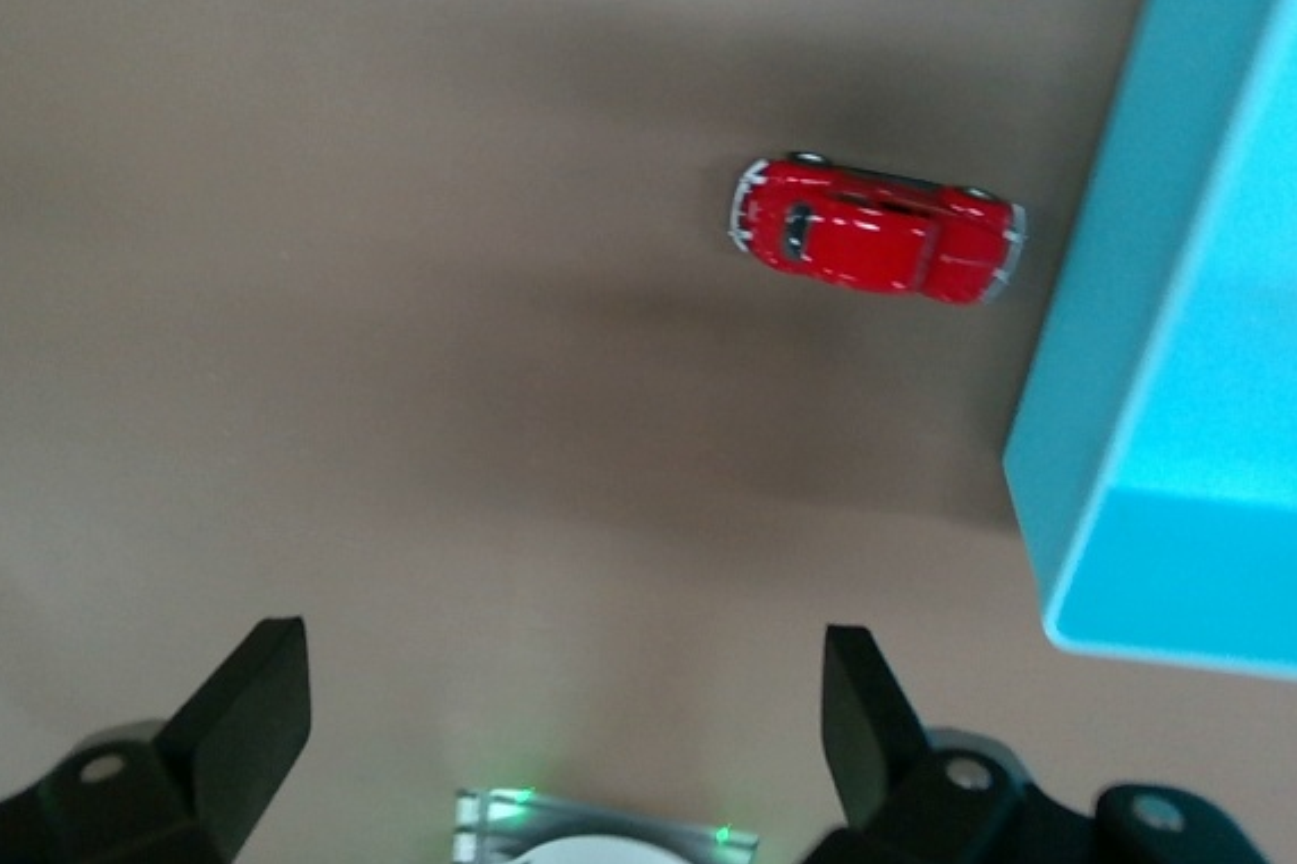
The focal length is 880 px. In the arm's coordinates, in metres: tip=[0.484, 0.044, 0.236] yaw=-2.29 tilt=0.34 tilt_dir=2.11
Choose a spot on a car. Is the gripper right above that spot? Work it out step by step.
Car: at (824, 221)
Spot straight below the gripper: (658, 232)
Gap right in the image ≈ 0.064 m
Gap up in the image ≈ 0.021 m
Image right, in the arm's axes = (cos(yaw), sin(yaw)) = (cos(-2.29), sin(-2.29)) = (-0.659, -0.752)
Image up, in the arm's axes = (-sin(yaw), cos(yaw)) = (0.752, -0.659)
Move = gap right × image right + gap up × image up = 0.064 × (-0.659, -0.752) + 0.021 × (0.752, -0.659) = (-0.026, -0.062) m
Goal = tip + move = (0.484, 0.044) + (-0.026, -0.062) = (0.458, -0.018) m
Distance to move = √((-0.026)² + (-0.062)²) = 0.067 m
Lined up (within 0.02 m)? 0.067 ≥ 0.02, so no
